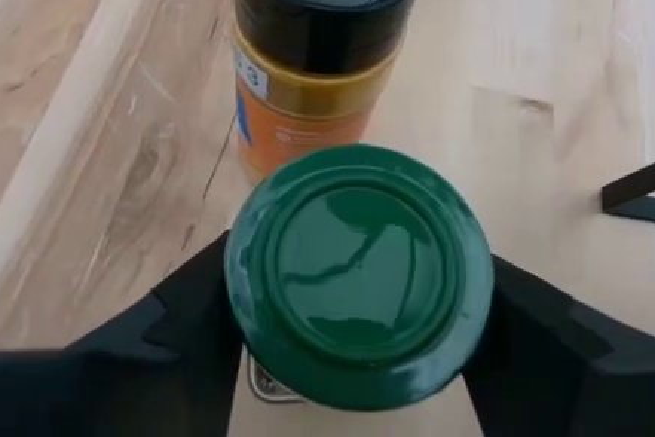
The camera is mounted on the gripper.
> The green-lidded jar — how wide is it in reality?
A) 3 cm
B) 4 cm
B
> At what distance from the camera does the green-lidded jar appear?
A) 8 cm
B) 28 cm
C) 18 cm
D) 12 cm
A
